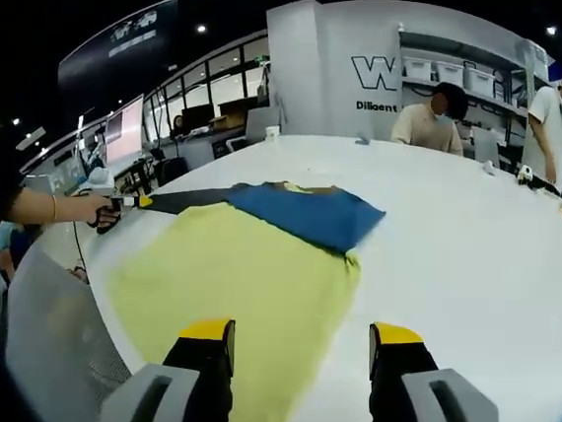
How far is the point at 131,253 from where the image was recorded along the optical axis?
33.2 cm

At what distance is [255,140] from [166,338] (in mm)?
2446

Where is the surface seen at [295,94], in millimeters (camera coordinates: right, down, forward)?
(162, -1531, 2418)

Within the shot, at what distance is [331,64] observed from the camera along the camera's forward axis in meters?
2.210

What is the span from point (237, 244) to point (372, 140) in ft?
2.955

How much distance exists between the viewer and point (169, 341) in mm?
173

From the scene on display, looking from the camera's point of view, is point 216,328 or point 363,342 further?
point 363,342

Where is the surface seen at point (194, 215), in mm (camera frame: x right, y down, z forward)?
(-180, 7, 411)

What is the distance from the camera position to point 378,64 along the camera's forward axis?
1936 millimetres

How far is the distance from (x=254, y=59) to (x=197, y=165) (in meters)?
2.410

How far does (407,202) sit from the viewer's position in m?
0.374

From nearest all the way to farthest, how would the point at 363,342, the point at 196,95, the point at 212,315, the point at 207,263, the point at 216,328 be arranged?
the point at 216,328 < the point at 363,342 < the point at 212,315 < the point at 207,263 < the point at 196,95

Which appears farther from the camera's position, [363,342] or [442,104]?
[442,104]

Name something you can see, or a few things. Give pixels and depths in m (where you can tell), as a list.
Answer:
- pale yellow sheet (230, 283): 0.245 m
- blue garment (309, 214): 0.353 m
- long dark grey cloth strip (190, 199): 0.512 m
- white table (481, 268)

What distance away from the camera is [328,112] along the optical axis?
8.193 ft

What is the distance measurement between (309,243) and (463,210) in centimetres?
35.6

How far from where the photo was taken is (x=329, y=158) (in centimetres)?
68.4

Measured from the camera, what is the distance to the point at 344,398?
111 millimetres
